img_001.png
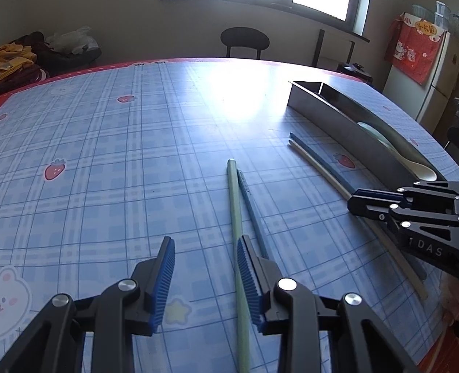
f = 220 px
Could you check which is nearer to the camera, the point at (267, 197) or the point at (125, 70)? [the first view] I'd say the point at (267, 197).
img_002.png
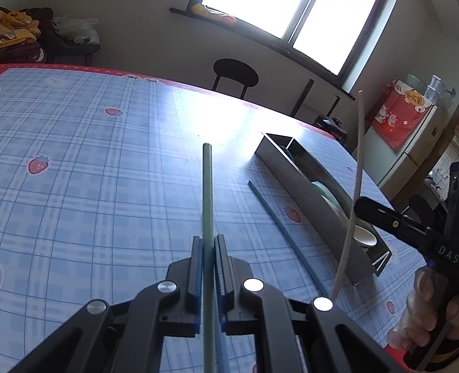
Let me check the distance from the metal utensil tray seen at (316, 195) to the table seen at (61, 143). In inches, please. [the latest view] It comes to 13.2 in.
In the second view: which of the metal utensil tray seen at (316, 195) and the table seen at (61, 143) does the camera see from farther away The metal utensil tray is more distant.
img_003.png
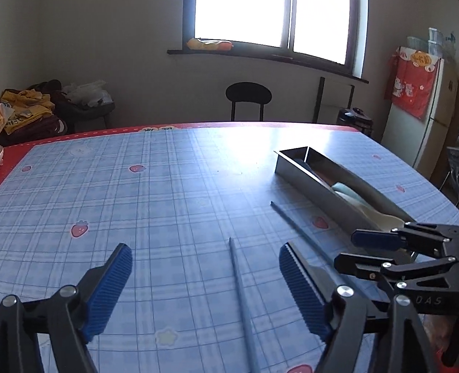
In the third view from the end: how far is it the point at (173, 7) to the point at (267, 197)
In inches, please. Roughly 45.9 in.
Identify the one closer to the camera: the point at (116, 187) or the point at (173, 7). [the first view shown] The point at (116, 187) sits closer.
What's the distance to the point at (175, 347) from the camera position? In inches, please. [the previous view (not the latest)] Its depth is about 4.9 in.
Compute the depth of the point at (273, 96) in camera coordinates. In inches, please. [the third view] Around 53.7 in.
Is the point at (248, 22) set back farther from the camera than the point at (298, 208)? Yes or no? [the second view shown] Yes.
